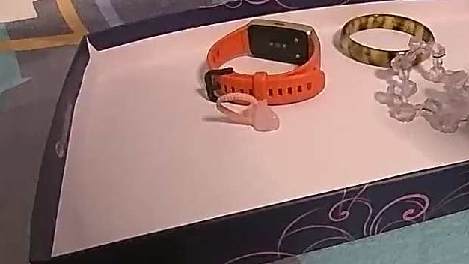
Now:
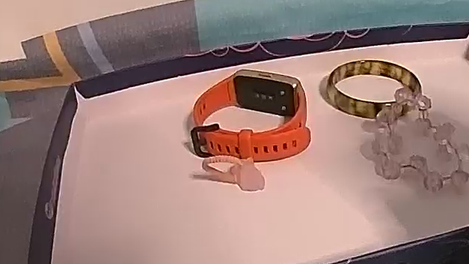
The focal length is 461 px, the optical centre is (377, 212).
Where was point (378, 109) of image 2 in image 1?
[393, 56]
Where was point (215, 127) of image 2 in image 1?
[229, 71]
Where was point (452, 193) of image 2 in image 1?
[467, 134]
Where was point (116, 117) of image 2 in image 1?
[128, 66]
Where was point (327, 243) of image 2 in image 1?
[342, 179]
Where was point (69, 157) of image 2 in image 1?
[81, 102]
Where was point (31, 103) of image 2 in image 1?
[41, 60]
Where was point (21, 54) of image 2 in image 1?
[32, 13]
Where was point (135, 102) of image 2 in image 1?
[148, 52]
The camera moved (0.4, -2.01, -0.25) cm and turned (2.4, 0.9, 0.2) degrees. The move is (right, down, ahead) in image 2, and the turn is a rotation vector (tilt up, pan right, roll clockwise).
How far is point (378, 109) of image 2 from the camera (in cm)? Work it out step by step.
Match in image 1: (393, 56)
Lens distortion: too large to triangulate
Depth ~ 27.3 cm
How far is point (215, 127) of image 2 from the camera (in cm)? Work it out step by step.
Match in image 1: (229, 71)
Lens distortion: too large to triangulate
Depth ~ 22.9 cm
